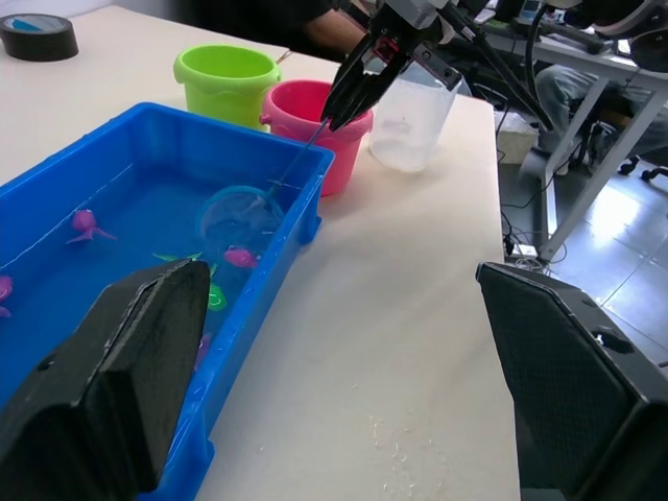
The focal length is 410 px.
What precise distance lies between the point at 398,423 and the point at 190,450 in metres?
0.120

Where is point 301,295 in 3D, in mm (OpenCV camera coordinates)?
(-21, 31, 308)

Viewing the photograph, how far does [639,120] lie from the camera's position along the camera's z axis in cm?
104.6

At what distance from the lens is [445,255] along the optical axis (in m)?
0.376

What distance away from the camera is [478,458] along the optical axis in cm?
23.6

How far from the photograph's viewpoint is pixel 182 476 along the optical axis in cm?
19.5

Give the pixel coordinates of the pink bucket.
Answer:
(291, 110)

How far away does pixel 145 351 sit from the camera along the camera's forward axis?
2.49 inches

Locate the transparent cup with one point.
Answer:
[411,125]

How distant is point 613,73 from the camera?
0.988m

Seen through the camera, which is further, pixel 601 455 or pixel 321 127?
pixel 321 127

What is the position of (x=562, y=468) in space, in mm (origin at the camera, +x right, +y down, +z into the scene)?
(40, 37, 69)

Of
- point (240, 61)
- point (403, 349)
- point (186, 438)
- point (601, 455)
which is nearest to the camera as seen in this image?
point (601, 455)

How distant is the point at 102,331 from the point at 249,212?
0.285 m

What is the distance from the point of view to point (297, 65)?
70.2cm

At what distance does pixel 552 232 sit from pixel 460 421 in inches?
59.22

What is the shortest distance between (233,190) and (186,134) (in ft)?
0.251

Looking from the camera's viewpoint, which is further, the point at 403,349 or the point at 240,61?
the point at 240,61

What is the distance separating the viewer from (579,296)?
0.243ft
